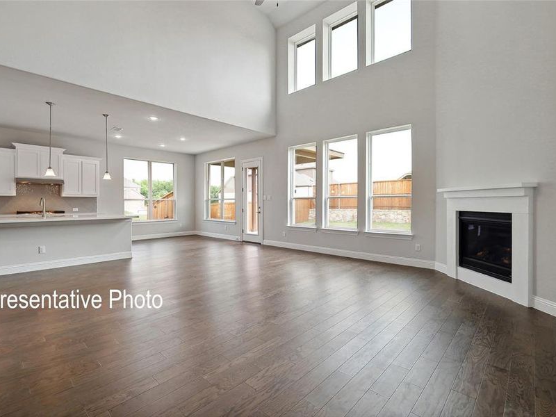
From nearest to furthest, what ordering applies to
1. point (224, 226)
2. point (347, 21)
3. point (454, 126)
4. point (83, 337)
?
1. point (83, 337)
2. point (454, 126)
3. point (347, 21)
4. point (224, 226)

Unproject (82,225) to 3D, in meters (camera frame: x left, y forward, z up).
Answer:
(3.70, 5.19, -0.32)

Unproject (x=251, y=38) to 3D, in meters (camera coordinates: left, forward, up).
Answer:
(0.65, 6.76, 4.07)

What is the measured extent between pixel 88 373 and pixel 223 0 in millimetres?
7073

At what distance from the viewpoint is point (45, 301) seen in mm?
3175

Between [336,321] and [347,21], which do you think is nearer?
[336,321]

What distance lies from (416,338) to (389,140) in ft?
13.3

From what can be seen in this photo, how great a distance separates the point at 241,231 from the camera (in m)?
8.45

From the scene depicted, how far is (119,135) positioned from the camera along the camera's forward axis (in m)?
7.15

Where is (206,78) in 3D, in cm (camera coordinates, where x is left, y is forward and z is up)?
(146, 572, 266)

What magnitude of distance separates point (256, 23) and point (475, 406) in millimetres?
7890

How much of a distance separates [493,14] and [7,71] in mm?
6366

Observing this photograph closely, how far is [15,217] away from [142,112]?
3.27 metres

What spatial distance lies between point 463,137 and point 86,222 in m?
6.49

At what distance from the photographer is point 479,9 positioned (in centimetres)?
401

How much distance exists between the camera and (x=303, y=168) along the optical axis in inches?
277

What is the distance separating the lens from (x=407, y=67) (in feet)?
17.0

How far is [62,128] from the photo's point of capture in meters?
6.47

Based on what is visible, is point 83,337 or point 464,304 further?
point 464,304

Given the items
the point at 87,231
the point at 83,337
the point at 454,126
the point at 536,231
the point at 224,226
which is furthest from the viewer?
the point at 224,226

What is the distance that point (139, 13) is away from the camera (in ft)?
15.3

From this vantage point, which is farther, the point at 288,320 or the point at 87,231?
the point at 87,231

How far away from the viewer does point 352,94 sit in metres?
5.96
